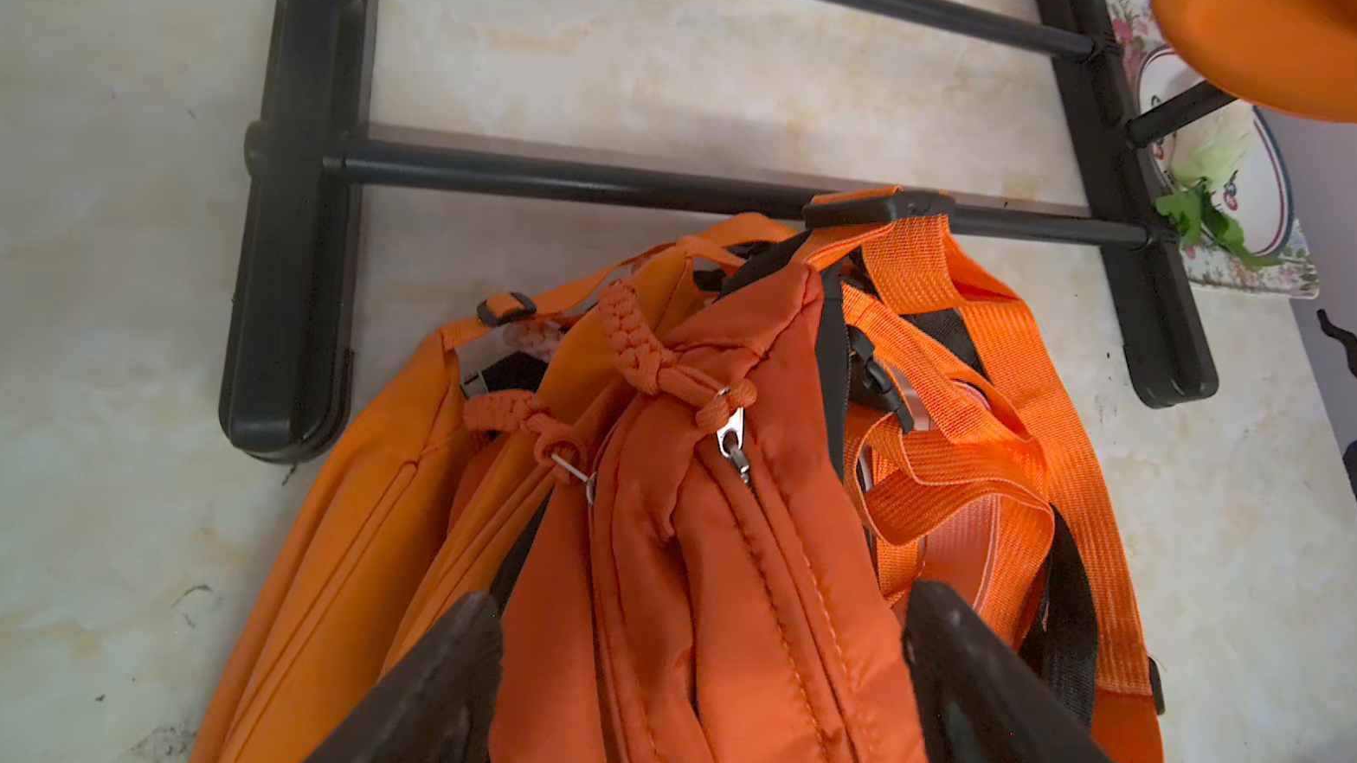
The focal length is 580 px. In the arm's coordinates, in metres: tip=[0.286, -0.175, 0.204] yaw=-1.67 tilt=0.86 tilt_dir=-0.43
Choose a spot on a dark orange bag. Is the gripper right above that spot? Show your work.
Dark orange bag: pixel (723, 566)
Spot straight below the gripper: (618, 588)
Error right in the picture: about 0.024 m
Error up in the picture: about 0.004 m
Picture right, in the arm's axes = (cos(yaw), sin(yaw)) = (cos(-1.67), sin(-1.67)) = (-0.099, -0.995)
Picture up, in the arm's axes = (-sin(yaw), cos(yaw)) = (0.995, -0.099)
Move = error right * picture right + error up * picture up = 0.024 * (-0.099, -0.995) + 0.004 * (0.995, -0.099) = (0.002, -0.024) m
New position = tip + move = (0.286, -0.175) + (0.002, -0.024) = (0.288, -0.199) m
Distance to move = sqrt(0.002^2 + (-0.024)^2) = 0.024 m
Lined up (within 0.02 m)? 0.024 >= 0.02, so no
